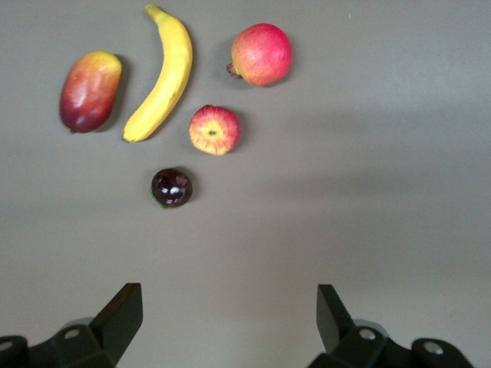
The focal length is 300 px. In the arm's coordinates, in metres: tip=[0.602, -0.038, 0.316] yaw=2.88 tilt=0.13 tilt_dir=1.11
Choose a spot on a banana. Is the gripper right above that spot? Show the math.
Banana: pixel (149, 116)
Going straight down, the gripper lands at: (246, 183)
Gap right in the image ≈ -0.133 m
Gap up in the image ≈ 0.107 m
Image right, in the arm's axes = (cos(yaw), sin(yaw)) = (cos(2.88), sin(2.88)) = (-0.966, 0.259)
Image up, in the arm's axes = (-sin(yaw), cos(yaw)) = (-0.259, -0.966)
Move = gap right × image right + gap up × image up = -0.133 × (-0.966, 0.259) + 0.107 × (-0.259, -0.966) = (0.101, -0.138) m
Goal = tip + move = (0.602, -0.038) + (0.101, -0.138) = (0.703, -0.176) m
Distance to move = √(0.101² + (-0.138)²) = 0.171 m
Lined up (within 0.02 m)? 0.171 ≥ 0.02, so no
